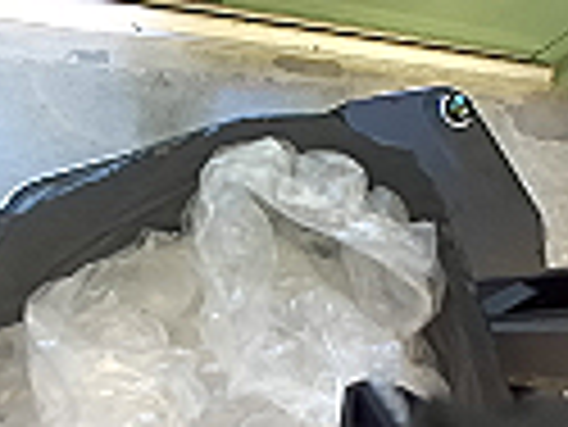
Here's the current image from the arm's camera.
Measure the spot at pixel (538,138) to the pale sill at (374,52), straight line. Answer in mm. 518 millimetres
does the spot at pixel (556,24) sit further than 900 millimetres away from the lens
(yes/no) yes
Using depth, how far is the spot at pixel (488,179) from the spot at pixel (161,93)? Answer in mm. 587 millimetres
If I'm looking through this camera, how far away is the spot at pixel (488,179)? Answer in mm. 572 millimetres
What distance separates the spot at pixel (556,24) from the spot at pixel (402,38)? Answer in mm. 456 millimetres
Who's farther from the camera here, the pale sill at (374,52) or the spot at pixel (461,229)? the pale sill at (374,52)
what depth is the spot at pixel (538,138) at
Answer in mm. 1086 millimetres
